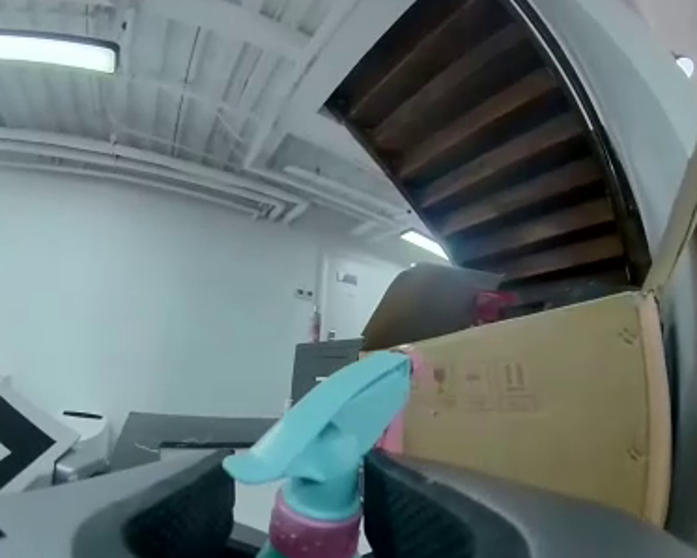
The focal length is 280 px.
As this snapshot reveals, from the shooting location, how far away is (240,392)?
7.293 feet

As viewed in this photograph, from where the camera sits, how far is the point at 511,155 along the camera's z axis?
1584 millimetres

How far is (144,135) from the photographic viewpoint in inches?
73.20

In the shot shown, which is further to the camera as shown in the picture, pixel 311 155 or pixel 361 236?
pixel 361 236

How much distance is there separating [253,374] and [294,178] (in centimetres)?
177.9

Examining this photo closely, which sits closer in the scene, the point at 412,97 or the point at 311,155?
the point at 412,97

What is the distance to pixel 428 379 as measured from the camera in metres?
0.445

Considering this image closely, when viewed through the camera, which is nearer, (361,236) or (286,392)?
(286,392)

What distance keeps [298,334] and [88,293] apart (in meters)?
1.920

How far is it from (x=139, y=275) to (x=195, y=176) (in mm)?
961

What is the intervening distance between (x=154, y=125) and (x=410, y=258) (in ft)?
10.950

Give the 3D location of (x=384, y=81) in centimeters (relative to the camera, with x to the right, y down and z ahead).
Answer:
(24.5, -119.3, 157.8)

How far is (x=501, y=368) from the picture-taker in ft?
1.132

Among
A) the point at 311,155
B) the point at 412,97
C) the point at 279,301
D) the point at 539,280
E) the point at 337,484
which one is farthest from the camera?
the point at 279,301

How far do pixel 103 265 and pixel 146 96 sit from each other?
1.393m

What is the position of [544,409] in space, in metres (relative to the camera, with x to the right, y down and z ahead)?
(0.241, 0.146, 0.291)

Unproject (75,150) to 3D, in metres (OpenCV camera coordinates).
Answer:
(-2.080, -1.129, 1.546)

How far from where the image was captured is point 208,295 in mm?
2268

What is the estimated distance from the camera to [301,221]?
3049 mm

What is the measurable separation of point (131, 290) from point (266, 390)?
58.64 inches

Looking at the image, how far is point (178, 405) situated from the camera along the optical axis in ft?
6.182

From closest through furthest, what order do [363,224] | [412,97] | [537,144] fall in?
[537,144] → [412,97] → [363,224]

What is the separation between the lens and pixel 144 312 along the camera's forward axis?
1.908 m
